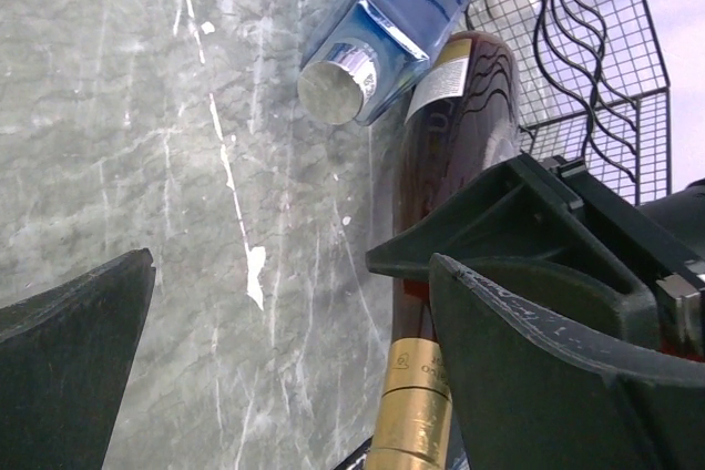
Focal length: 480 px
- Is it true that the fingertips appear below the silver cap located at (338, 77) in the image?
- Yes.
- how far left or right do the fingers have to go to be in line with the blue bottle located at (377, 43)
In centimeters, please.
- Best guess: 3.8 centimeters right.
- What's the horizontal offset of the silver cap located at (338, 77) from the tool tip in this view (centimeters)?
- 1.9 centimeters right, more or less.
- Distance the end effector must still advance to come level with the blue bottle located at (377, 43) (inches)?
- About 5.2 inches, forward only.
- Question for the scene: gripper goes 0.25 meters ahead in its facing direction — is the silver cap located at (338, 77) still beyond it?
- No
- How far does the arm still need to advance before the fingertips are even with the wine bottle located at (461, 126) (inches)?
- Looks like 5.3 inches.
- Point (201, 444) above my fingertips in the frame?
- No.
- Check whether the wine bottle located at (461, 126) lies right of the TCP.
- Yes
